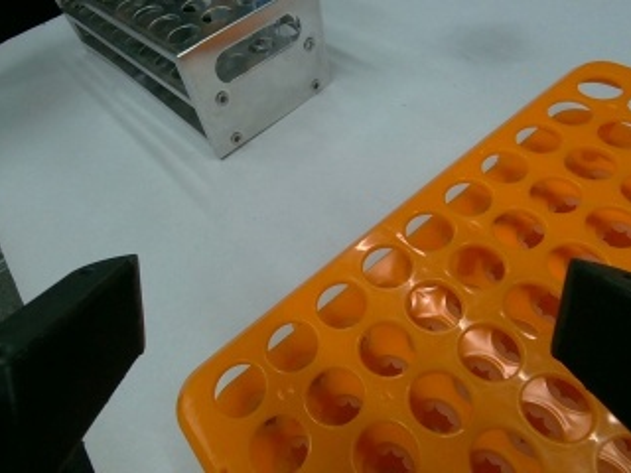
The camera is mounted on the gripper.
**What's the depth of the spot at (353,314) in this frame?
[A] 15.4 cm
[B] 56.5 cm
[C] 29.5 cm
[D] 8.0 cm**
[A]

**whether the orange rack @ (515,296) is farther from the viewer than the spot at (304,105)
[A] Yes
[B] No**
[B]

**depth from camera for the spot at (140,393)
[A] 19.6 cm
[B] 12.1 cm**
[A]

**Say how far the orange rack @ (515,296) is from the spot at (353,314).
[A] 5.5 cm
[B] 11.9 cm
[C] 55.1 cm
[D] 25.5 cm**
[A]

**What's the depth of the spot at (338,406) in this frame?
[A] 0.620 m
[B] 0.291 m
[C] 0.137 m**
[C]

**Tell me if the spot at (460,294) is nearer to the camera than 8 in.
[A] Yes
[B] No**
[A]

